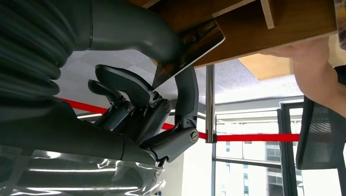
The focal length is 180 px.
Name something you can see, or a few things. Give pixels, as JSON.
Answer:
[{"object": "wooden divided box", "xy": [261, 33]}, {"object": "card", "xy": [188, 48]}]

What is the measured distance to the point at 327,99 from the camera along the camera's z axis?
37.9cm
